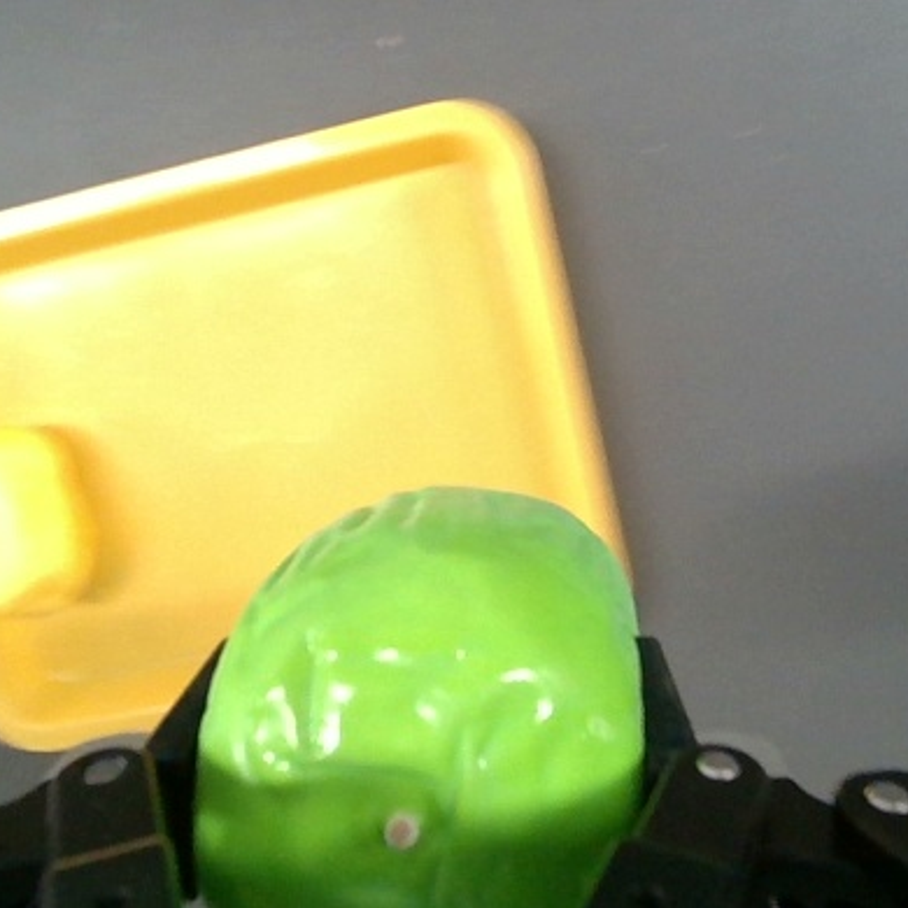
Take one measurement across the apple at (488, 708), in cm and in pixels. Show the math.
Actual size ~ 5.7 cm
Edge pixels: (206, 708), (643, 708)
Size in pixels = 643 - 206 = 437 px
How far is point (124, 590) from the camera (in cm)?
46.4
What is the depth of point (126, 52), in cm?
43.4
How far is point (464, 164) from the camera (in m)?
0.419
